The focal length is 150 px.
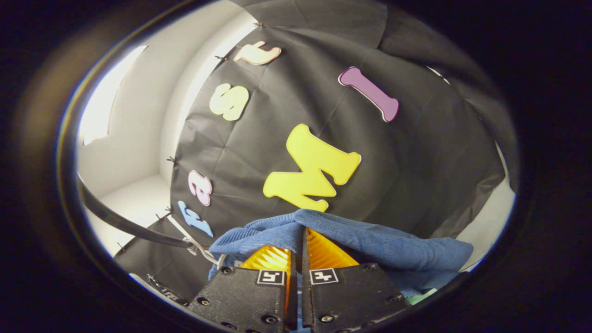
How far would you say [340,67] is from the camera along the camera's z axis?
45.8 centimetres

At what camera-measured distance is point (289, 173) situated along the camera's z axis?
576mm

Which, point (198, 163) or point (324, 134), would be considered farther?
point (198, 163)

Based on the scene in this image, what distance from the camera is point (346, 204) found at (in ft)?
1.837

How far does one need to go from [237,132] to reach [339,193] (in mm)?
518

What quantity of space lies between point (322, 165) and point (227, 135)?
17.57 inches

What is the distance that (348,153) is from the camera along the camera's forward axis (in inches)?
20.52

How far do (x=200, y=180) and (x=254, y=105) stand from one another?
20.74 inches

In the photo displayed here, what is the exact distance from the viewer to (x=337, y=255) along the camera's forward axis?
0.090m

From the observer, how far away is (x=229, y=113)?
1.932 ft

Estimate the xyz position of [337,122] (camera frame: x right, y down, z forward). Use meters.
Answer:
(0.150, -0.198, 0.510)

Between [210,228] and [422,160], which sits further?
[210,228]

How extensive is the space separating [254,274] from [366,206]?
581 millimetres

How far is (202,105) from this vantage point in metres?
0.616

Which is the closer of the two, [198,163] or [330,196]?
[330,196]

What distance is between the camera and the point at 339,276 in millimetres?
61

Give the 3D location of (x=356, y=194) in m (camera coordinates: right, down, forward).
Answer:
(0.236, 0.109, 0.545)

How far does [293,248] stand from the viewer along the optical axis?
0.105 meters

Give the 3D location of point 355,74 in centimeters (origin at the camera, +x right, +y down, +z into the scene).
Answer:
(23.9, -44.0, 45.2)

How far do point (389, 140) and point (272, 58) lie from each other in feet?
2.159
